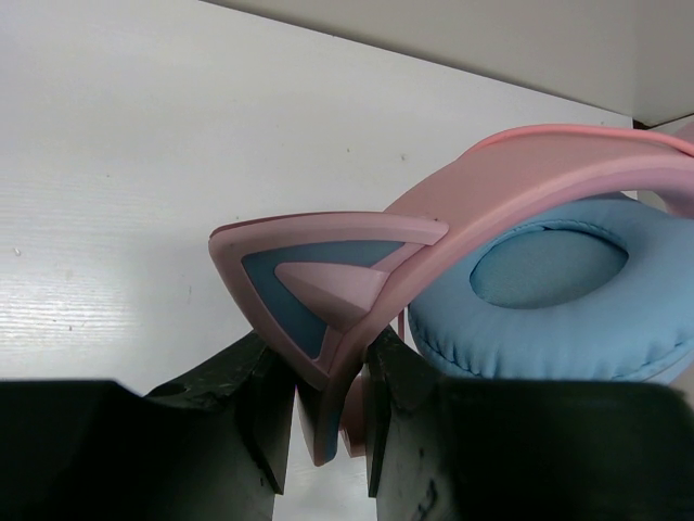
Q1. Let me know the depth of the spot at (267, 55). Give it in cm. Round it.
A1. 50 centimetres

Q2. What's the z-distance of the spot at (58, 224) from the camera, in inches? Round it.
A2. 16 inches

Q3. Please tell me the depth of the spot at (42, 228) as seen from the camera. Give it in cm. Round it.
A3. 39 centimetres

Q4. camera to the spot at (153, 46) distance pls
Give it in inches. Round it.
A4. 17 inches

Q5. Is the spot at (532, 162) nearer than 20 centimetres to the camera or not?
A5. yes

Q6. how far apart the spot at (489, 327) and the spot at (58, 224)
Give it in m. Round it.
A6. 0.42 metres

